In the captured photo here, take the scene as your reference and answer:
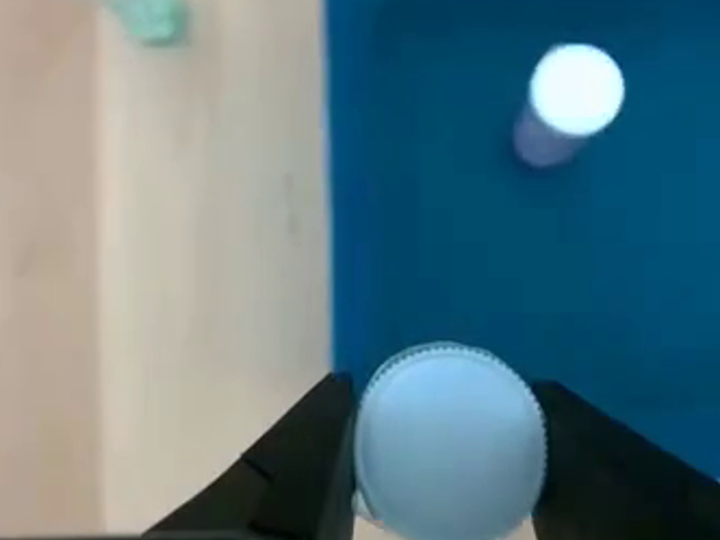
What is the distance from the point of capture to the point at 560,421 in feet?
0.28

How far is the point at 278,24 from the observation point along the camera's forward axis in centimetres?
27.0

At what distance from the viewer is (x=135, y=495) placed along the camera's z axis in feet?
0.85

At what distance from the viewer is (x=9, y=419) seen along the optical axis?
262 millimetres

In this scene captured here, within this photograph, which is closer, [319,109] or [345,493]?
[345,493]

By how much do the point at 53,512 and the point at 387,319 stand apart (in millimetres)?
142

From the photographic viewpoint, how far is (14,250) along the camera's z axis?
268 millimetres

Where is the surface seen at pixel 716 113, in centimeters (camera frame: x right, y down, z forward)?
(13.5, -5.9, 26.1)

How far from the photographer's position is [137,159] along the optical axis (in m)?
0.27

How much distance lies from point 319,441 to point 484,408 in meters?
0.02

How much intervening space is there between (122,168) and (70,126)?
2.6cm

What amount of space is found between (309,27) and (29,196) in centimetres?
12.3

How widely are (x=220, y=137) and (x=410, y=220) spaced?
0.256 ft

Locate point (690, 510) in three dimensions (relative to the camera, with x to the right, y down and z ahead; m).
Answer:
(0.031, 0.023, 0.063)

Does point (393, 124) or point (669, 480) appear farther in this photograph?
point (393, 124)

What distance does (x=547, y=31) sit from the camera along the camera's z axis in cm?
26.5

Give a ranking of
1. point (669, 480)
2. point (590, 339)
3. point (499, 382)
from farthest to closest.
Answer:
point (590, 339)
point (499, 382)
point (669, 480)

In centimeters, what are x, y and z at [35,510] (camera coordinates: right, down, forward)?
(-11.9, 8.9, 25.9)

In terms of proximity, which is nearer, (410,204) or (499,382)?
(499,382)

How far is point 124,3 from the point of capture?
233 millimetres

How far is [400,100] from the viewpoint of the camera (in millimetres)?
266

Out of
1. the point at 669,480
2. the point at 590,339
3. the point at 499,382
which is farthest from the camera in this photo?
the point at 590,339

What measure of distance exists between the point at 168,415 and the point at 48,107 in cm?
12.5
